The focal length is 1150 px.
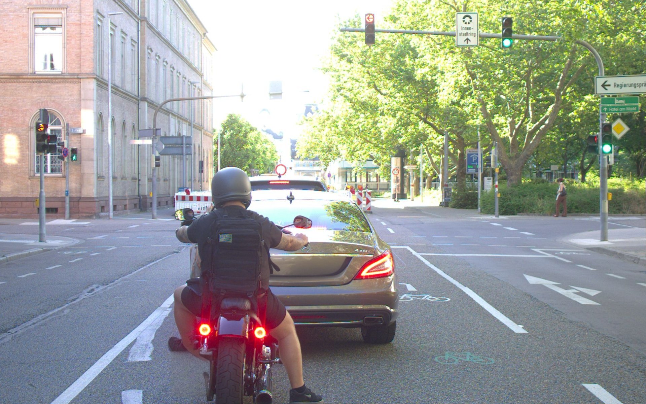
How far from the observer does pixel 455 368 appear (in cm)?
954

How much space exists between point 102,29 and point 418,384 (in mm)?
41574

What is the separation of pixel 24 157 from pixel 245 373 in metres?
43.3

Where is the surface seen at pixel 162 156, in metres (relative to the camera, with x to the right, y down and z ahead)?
(-8.75, -2.26, 63.60)

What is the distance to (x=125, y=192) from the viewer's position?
53541 mm

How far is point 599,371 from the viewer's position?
31.3 feet

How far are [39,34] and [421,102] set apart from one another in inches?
1119

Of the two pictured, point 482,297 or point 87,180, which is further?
point 87,180

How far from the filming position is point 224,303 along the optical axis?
7168mm

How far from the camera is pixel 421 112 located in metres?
72.4

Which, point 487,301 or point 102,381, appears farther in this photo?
point 487,301

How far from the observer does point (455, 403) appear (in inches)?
317

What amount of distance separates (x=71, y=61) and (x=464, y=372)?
41.6 metres

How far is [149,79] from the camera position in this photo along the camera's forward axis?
60361 mm

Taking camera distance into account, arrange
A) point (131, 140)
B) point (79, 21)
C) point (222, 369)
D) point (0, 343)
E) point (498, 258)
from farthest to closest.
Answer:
point (131, 140) → point (79, 21) → point (498, 258) → point (0, 343) → point (222, 369)

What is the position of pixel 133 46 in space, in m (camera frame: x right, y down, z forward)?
(-9.23, -7.39, 56.62)

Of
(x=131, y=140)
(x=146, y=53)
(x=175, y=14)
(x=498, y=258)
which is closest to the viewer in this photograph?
(x=498, y=258)

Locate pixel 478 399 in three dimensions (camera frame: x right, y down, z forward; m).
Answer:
(1.12, 1.42, 8.16)

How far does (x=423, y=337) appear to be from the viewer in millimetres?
11379

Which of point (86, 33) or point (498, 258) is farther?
point (86, 33)

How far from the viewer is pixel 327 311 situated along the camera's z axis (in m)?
9.55

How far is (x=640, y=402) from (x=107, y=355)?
4.71 metres

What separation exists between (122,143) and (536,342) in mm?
39198
